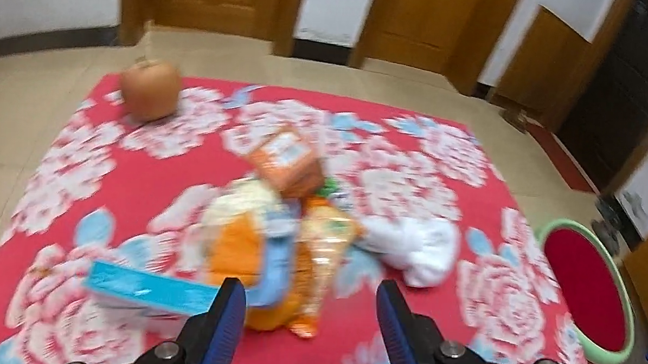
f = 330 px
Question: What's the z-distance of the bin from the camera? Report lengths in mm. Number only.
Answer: 418

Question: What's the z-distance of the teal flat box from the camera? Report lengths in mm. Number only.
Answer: 155

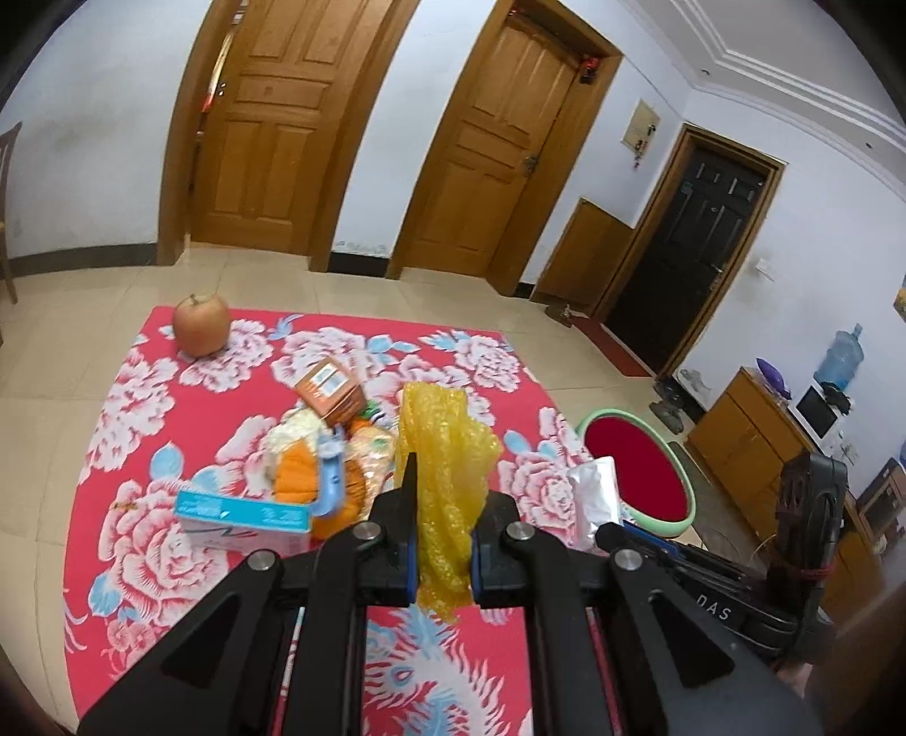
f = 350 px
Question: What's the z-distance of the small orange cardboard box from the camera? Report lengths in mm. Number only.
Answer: 275

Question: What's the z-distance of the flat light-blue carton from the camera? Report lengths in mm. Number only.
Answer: 168

